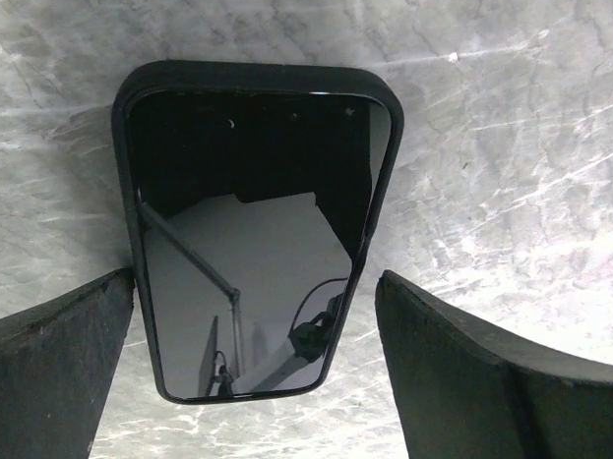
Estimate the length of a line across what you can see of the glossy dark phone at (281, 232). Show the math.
Real span ≈ 7.7 cm
Edge pixels: (129, 232), (372, 232)
Span in pixels = 372 - 129 = 243 px
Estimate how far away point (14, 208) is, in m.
0.124
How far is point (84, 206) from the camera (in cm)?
12.7
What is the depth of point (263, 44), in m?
0.103
